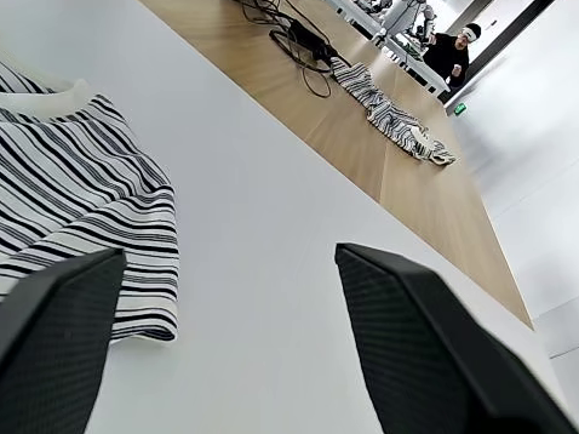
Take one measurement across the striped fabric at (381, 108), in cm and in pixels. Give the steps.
Actual span ≈ 32.8 cm
Opposite edges: (332, 59), (438, 164)
Apparent span = √((438 − 332)² + (164 − 59)²) = 149 px
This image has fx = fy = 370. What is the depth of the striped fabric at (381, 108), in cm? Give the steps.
Distance from the camera = focal length × actual span / apparent span = 370 × 32.8 / 149 = 81.4 cm
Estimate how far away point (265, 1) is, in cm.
87.3
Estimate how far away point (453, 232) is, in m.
0.593
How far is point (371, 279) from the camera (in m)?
0.082
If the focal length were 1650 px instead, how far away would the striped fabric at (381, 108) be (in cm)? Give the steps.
Distance from the camera = focal length × actual span / apparent span = 1650 × 32.8 / 149 = 363.2 cm
